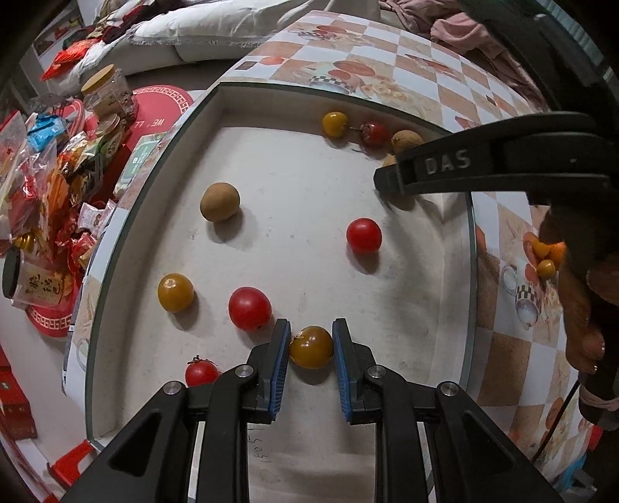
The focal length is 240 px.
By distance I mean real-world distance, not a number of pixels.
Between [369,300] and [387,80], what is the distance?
26.5cm

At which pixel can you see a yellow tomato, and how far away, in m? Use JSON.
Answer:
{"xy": [311, 347], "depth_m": 0.110}

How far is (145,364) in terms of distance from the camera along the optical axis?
4.54 inches

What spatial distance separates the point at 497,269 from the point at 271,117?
236 millimetres

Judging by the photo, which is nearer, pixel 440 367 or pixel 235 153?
pixel 440 367

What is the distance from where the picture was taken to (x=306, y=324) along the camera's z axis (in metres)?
0.131

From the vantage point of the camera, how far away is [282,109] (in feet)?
0.563

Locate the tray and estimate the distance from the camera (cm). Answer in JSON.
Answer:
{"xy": [154, 201], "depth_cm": 13.0}

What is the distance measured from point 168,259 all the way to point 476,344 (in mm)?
227

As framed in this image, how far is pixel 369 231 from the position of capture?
132mm

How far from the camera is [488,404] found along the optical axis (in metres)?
0.128

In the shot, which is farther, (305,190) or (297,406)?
(305,190)

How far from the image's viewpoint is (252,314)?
0.114 m

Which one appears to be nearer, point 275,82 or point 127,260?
point 127,260

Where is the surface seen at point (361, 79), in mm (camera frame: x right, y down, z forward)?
(58, -214, 212)

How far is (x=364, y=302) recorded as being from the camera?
0.138 meters

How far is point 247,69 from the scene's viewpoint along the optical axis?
208 millimetres

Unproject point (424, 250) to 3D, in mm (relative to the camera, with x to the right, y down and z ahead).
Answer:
(78, -10, 153)

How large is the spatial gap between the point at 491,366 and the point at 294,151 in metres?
0.232
